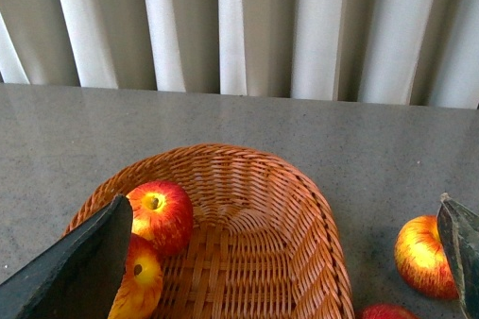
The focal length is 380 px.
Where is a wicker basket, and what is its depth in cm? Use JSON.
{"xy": [259, 279], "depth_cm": 34.3}
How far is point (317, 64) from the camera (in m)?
0.657
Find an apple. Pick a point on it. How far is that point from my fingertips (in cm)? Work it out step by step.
Where the fingertips would meet: pixel (279, 208), depth: about 10.2 cm
Apple: pixel (422, 265), depth: about 32.5 cm
Forward = object depth - fingertip depth = 32.5 - 10.2 = 22.3 cm
Right of the fingertips: about 14.4 cm
Down from the fingertips: about 9.7 cm
Total distance = sqrt(forward^2 + right^2 + down^2) = sqrt(22.3^2 + 14.4^2 + 9.7^2) = 28.3 cm
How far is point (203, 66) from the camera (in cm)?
70.0
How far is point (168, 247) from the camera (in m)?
0.344
